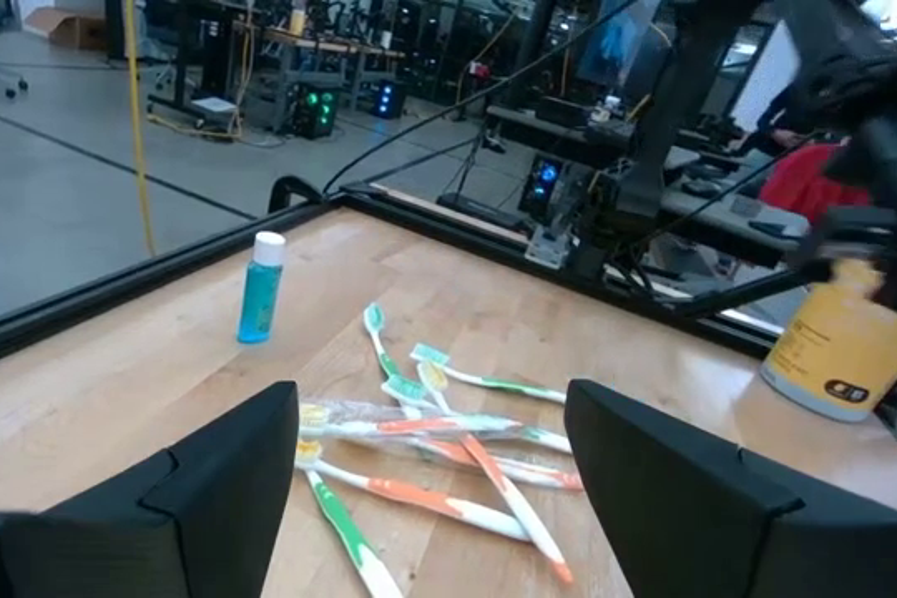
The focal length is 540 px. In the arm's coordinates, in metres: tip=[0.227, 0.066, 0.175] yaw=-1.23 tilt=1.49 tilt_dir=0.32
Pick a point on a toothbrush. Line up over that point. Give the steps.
Toothbrush: pixel (465, 512)
Spot straight below the gripper: below the picture
Gap right in the picture ≈ 0.085 m
Gap up in the picture ≈ 0.152 m
Picture right, in the arm's axes = (cos(yaw), sin(yaw)) = (cos(-1.23), sin(-1.23)) = (0.334, -0.942)
Picture up, in the arm's axes = (-sin(yaw), cos(yaw)) = (0.942, 0.334)
Move = gap right * picture right + gap up * picture up = 0.085 * (0.334, -0.942) + 0.152 * (0.942, 0.334) = (0.172, -0.029) m
New position = tip + move = (0.227, 0.066) + (0.172, -0.029) = (0.399, 0.037) m
Distance to move = sqrt(0.172^2 + (-0.029)^2) = 0.174 m
Lined up before the move (within 0.02 m)? 0.174 >= 0.02, so no
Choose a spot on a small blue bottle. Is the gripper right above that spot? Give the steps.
Small blue bottle: pixel (269, 243)
Spot straight below the gripper: below the picture
Gap right in the picture ≈ -0.076 m
Gap up in the picture ≈ 0.302 m
Picture right, in the arm's axes = (cos(yaw), sin(yaw)) = (cos(-1.23), sin(-1.23)) = (0.334, -0.942)
Picture up, in the arm's axes = (-sin(yaw), cos(yaw)) = (0.942, 0.334)
Move = gap right * picture right + gap up * picture up = -0.076 * (0.334, -0.942) + 0.302 * (0.942, 0.334) = (0.259, 0.172) m
New position = tip + move = (0.227, 0.066) + (0.259, 0.172) = (0.486, 0.238) m
Distance to move = sqrt(0.259^2 + 0.172^2) = 0.311 m
Lined up (within 0.02 m)? 0.311 >= 0.02, so no
